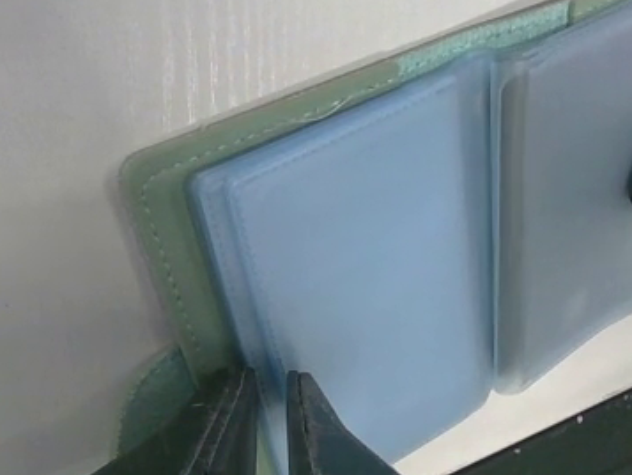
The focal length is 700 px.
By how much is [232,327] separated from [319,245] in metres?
0.024

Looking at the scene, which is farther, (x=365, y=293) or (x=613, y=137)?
(x=613, y=137)

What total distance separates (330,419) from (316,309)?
0.042m

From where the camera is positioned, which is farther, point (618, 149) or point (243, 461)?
point (618, 149)

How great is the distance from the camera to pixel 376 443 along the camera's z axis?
17.6cm

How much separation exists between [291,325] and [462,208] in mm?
48

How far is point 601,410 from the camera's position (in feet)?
0.814

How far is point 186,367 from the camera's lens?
0.141 meters

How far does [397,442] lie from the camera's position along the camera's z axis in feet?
0.594

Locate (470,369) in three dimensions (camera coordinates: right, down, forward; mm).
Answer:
(41, 36, 186)

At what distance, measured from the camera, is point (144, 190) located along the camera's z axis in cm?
12.2

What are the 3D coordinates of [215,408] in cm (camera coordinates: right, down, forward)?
(-1.7, 2.8, 11.2)

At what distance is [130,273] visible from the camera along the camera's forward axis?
0.420 ft

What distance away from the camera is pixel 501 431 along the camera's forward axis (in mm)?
220

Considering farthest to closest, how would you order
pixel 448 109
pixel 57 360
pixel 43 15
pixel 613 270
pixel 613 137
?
pixel 613 270 > pixel 613 137 > pixel 448 109 > pixel 57 360 > pixel 43 15

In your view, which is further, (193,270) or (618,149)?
(618,149)

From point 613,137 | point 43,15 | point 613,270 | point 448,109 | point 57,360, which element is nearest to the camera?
point 43,15

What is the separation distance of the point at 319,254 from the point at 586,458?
17.3 cm

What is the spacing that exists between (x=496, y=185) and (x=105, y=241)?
9.0 centimetres

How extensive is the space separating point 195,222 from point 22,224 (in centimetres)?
3.0

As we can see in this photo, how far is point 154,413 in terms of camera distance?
0.465 feet

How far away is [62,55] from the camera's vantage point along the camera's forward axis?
108 mm

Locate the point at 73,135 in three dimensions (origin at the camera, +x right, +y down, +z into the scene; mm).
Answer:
(-40, -16, 113)
